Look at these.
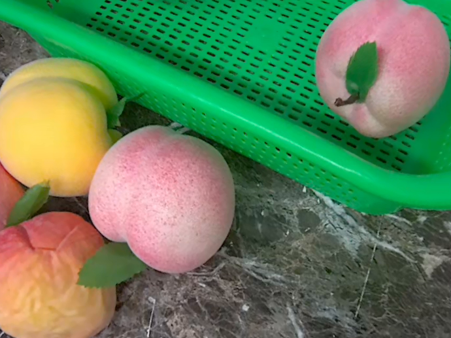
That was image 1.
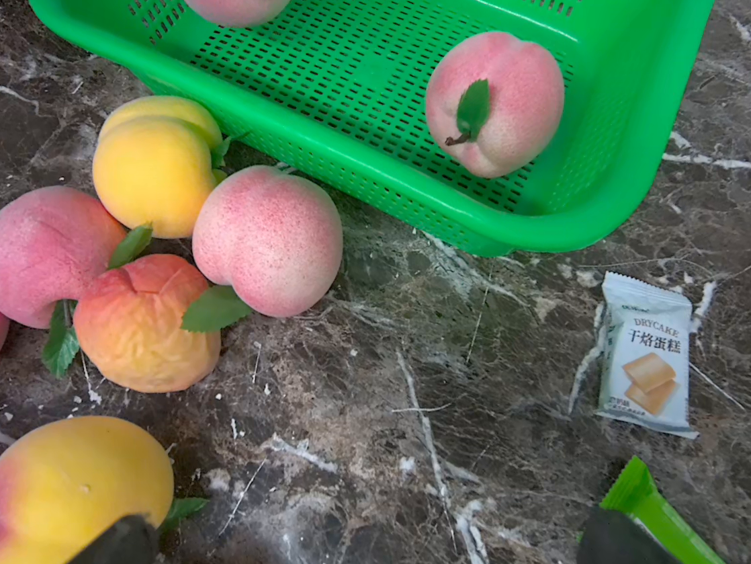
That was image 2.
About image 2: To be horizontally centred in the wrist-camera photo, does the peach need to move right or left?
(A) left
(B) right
(A) left

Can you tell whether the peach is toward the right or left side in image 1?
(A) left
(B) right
(B) right

